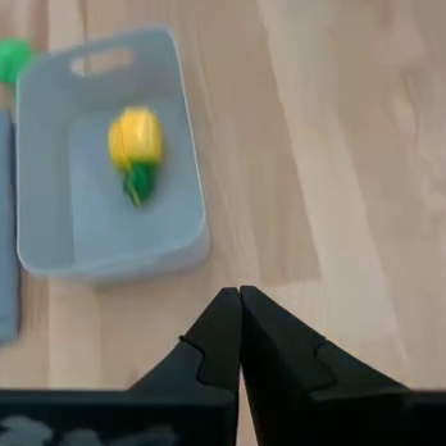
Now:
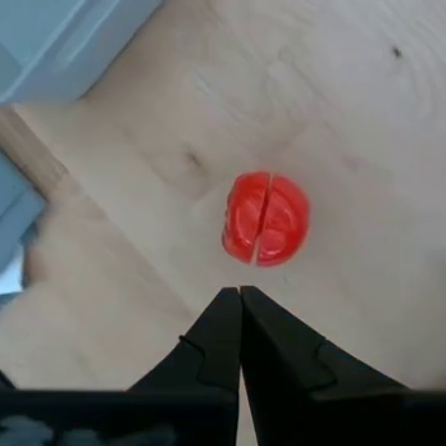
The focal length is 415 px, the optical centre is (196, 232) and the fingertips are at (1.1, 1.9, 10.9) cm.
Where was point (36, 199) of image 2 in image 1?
[13, 328]
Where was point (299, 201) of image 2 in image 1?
out of view
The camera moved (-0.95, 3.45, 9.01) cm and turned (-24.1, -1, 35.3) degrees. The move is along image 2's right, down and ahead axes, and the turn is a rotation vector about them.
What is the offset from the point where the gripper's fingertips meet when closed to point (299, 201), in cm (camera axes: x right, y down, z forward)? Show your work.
In image 1: out of view, so can't triangulate
Depth ≈ 23.2 cm
Right of the camera = (x − centre x) × depth / focal length = (299 − 196) × 23.2 / 415 = 5.8 cm
Down from the camera = (y − centre y) × depth / focal length = (201 − 232) × 23.2 / 415 = -1.7 cm
Offset = (right, down, depth) − fingertips = (5.8, -1.7, 23.2) − (1.1, 1.9, 10.9) = (4.7, -3.6, 12.3) cm
Between the fingers? no
